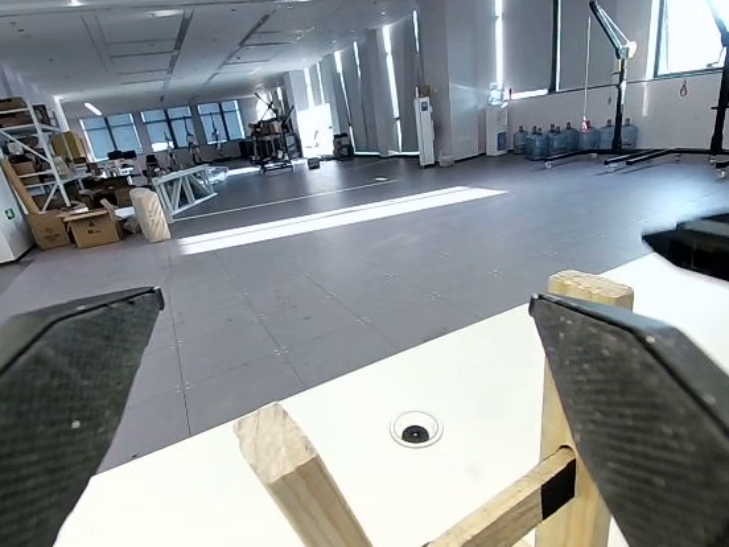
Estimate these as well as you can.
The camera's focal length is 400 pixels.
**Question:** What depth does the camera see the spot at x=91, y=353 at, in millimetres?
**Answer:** The camera is 71 millimetres from the spot at x=91, y=353.

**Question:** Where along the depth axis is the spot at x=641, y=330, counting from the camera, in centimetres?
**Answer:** Roughly 6.4 centimetres from the viewpoint.

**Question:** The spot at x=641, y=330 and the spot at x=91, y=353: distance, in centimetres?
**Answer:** Approximately 9.3 centimetres.

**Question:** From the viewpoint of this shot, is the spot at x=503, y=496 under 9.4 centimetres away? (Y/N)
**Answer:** N.

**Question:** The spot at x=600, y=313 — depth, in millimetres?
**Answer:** It's roughly 73 millimetres from the lens.

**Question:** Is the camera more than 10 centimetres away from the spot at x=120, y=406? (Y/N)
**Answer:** N.

